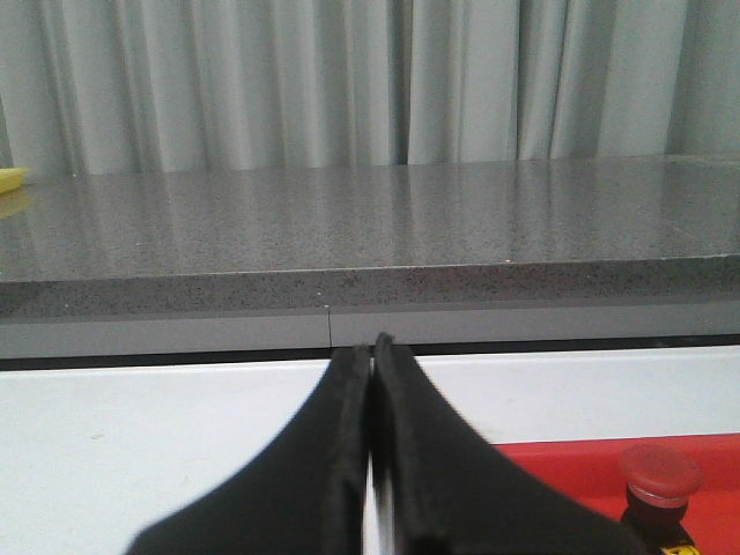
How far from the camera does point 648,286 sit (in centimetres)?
54.9

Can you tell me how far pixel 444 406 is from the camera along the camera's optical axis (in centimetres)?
9.3

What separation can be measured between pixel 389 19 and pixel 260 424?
0.762 meters

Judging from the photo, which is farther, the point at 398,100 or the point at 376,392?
the point at 398,100

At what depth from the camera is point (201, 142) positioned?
1104 mm

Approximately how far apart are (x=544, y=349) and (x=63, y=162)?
0.974 meters

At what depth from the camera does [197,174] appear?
3.601 feet

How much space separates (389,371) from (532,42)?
101.8cm

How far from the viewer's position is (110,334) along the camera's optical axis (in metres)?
0.578

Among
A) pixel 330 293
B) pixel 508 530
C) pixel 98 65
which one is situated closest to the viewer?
pixel 508 530

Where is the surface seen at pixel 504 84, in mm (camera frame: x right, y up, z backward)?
(238, 296, -1011)

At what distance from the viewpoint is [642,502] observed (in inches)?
11.11

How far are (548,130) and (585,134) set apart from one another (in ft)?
0.232

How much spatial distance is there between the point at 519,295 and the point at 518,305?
0.050 feet

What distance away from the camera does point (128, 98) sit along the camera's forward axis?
42.49 inches

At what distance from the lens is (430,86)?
1.010 metres

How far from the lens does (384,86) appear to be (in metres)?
1.022

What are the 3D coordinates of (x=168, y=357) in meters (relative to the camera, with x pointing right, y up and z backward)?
(-0.211, -0.110, -0.593)

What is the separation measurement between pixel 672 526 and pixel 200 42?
103.7 cm

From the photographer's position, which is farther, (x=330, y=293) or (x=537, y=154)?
(x=537, y=154)

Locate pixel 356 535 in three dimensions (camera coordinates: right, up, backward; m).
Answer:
(-0.002, -0.036, -0.073)

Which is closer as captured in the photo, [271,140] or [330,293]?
[330,293]

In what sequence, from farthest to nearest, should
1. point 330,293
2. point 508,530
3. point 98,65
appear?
point 98,65 > point 330,293 > point 508,530
